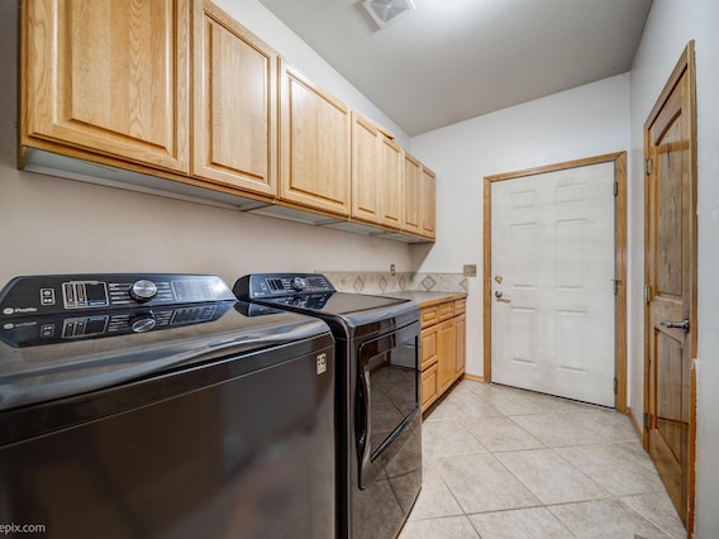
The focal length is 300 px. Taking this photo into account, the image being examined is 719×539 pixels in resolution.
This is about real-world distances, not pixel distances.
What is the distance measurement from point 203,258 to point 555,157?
3.03m

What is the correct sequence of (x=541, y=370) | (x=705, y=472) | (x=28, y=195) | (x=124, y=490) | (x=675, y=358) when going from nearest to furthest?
1. (x=124, y=490)
2. (x=28, y=195)
3. (x=705, y=472)
4. (x=675, y=358)
5. (x=541, y=370)

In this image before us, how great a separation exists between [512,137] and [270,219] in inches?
100

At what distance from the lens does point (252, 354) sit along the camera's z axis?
2.40 feet

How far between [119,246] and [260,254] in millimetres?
688

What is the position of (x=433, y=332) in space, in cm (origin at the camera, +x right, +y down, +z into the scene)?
(57, 50, 239)

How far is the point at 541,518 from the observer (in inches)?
56.2

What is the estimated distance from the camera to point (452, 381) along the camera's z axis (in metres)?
2.80

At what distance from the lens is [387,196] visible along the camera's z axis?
237cm

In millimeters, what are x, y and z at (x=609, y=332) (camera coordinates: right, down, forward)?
(2040, 516, 2563)

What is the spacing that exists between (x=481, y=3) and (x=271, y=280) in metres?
2.03

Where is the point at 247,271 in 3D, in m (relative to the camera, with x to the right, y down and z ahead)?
(-0.64, 0.01, 1.65)

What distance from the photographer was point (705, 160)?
1.19 metres

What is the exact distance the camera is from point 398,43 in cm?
210

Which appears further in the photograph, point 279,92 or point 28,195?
point 279,92

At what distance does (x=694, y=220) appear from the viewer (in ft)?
4.15

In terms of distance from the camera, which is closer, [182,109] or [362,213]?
[182,109]

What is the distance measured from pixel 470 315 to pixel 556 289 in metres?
0.79

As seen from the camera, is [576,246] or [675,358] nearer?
[675,358]

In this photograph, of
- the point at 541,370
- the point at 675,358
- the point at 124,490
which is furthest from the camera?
the point at 541,370

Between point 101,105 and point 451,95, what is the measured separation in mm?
2688

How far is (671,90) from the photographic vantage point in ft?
5.10

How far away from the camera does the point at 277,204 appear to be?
1.47 metres
